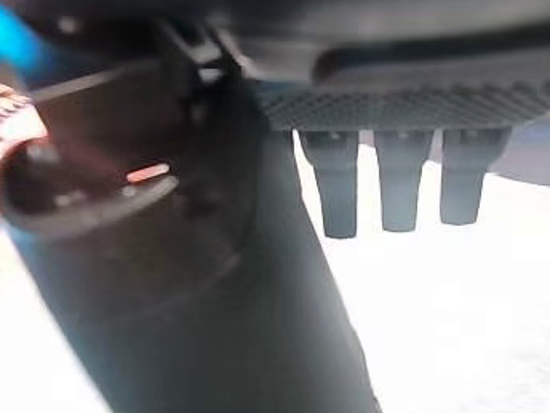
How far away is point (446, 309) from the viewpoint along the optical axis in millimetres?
662

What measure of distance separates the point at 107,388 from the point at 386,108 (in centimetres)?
5.2

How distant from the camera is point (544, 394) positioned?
45.4 cm

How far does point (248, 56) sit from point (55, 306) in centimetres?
3.6

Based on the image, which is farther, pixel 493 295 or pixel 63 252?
pixel 493 295

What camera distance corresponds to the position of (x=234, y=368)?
0.06 metres

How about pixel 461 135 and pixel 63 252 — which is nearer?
pixel 63 252

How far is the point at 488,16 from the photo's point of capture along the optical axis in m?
0.05

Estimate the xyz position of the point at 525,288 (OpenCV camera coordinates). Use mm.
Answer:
(341, 110, 603)

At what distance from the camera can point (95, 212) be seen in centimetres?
5.6

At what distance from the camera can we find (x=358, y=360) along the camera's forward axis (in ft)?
0.24

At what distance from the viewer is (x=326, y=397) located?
66 mm

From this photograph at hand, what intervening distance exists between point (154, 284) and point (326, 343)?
0.03 m

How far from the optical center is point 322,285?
0.07 metres

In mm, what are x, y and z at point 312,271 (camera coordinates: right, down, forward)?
(5, 9, 65)

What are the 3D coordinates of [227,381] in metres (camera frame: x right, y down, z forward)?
(-0.006, 0.023, 0.062)

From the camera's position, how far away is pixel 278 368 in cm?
6.2

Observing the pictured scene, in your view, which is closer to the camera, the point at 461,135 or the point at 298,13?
the point at 298,13

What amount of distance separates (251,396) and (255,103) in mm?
38

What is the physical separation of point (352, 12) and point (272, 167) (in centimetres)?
2.0

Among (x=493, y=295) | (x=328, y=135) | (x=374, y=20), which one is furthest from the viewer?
(x=493, y=295)

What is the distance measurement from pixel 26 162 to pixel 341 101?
38 millimetres

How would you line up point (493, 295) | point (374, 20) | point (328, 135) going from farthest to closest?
point (493, 295) → point (328, 135) → point (374, 20)
